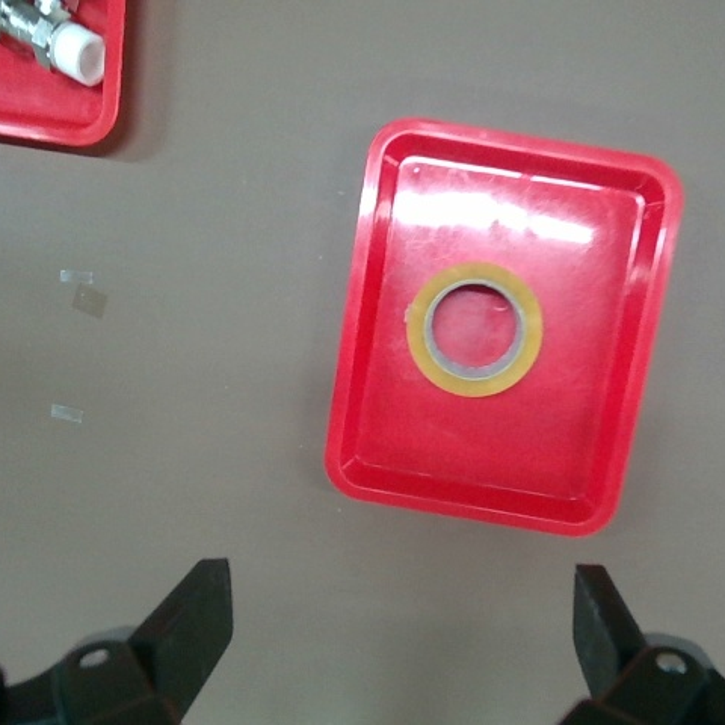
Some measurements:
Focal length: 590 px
Q: How much is the width of the tape in inches? Tell me briefly.
A: I'd say 4.6 inches.
Q: How far is the tape from me, looking through this camera in inches? Tell me briefly.
A: I'd say 21.0 inches.
